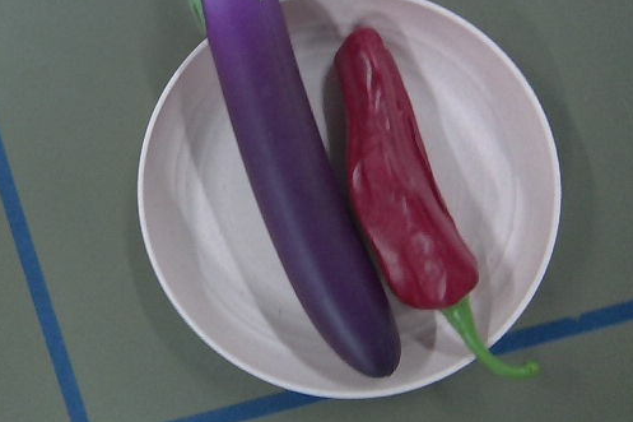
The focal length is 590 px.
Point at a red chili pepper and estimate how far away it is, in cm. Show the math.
Position in the image: (427, 261)
Endpoints: (336, 55), (478, 357)
Span in pixels = sqrt((478 - 336)**2 + (357 - 55)**2) = 334 px
Real span ~ 15.7 cm
Distance = focal length * real span / span in pixels = 590 * 15.7 / 334 = 27.7 cm
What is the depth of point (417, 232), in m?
0.267
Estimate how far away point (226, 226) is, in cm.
31.3
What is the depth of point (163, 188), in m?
0.302
